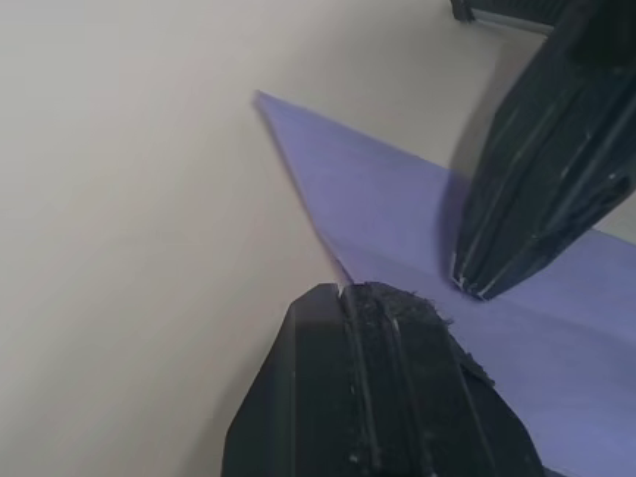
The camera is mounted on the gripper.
> How far does the camera sit from point (617, 405)? Tell me briefly.
Around 10.8 cm.
> Has point (555, 239) got more than 8 cm of space between it and the camera? (yes/no)
yes
> Need the camera-distance difference: point (318, 228) minus point (357, 419). Answer in a sentence.
Point (318, 228) sits 6.6 cm further back.
